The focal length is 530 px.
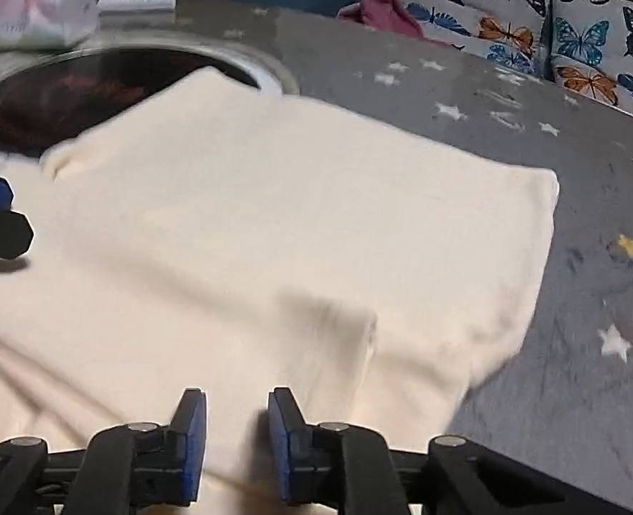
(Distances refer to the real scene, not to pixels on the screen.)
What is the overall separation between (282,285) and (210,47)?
1.169 feet

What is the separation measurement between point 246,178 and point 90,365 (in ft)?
0.497

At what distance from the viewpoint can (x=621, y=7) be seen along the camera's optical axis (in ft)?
4.754

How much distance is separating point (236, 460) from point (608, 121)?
0.537 meters

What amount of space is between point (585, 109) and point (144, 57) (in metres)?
0.463

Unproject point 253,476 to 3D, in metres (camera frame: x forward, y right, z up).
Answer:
(0.144, -0.017, -0.063)

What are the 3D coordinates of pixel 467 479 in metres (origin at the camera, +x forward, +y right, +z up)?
(0.076, 0.024, -0.034)

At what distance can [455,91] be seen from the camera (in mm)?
476

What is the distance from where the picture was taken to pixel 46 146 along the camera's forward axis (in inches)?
12.48

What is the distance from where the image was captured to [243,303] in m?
0.207

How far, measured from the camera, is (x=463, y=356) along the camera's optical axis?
0.197 metres

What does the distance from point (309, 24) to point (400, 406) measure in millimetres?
528

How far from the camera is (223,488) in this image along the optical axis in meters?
0.141

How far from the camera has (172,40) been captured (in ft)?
1.650

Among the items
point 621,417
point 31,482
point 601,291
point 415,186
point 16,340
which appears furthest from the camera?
point 415,186

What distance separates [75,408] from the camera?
158 mm

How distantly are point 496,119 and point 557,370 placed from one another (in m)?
0.282

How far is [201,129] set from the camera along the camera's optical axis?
13.30 inches

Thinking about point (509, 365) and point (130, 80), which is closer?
point (509, 365)

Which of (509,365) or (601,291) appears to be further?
(601,291)

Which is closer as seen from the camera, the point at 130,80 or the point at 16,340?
the point at 16,340

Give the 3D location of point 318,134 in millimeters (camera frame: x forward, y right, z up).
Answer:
(346, 3, 81)

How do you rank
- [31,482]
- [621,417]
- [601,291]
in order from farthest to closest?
1. [601,291]
2. [621,417]
3. [31,482]
